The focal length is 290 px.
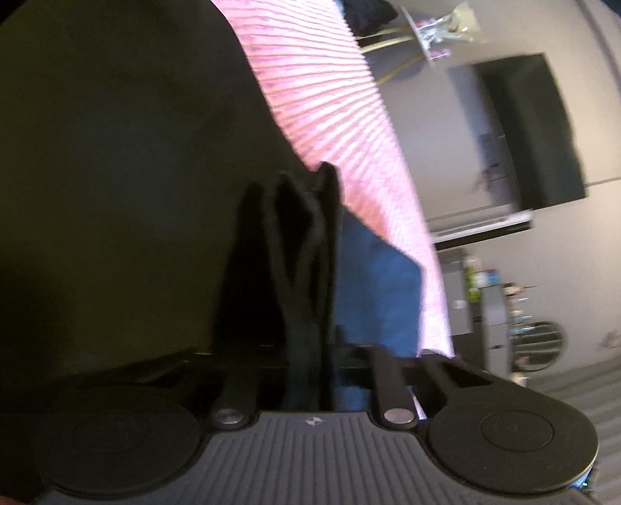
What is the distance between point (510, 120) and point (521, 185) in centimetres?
40.8

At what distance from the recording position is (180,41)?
0.11 meters

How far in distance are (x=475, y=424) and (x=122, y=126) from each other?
0.15m

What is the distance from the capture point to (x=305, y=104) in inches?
9.28

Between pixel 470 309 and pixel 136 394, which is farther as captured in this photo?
pixel 470 309

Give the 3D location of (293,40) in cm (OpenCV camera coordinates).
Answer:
(-2.3, -23.6, 24.5)

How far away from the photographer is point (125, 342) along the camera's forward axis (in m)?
0.08

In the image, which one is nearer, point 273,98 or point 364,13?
point 273,98

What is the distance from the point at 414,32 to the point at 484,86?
0.55m

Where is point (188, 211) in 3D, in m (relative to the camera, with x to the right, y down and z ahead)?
(-0.052, -0.021, 0.111)

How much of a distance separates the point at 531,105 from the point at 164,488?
2.04m

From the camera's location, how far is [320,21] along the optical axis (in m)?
0.34

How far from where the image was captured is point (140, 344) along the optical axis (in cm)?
8.6

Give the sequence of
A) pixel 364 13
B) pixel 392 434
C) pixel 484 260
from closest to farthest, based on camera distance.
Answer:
pixel 392 434 → pixel 364 13 → pixel 484 260

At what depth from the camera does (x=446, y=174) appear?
5.494ft

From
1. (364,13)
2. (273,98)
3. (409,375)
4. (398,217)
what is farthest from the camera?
(364,13)

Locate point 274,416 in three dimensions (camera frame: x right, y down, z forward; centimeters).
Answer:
(-0.9, 3.5, 6.1)

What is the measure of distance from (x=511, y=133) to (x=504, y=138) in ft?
0.19

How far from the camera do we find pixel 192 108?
0.388 feet

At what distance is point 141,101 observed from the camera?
0.312 ft

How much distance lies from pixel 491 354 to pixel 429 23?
75.88 inches

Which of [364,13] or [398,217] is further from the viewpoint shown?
[364,13]

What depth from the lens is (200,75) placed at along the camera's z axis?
0.402 ft
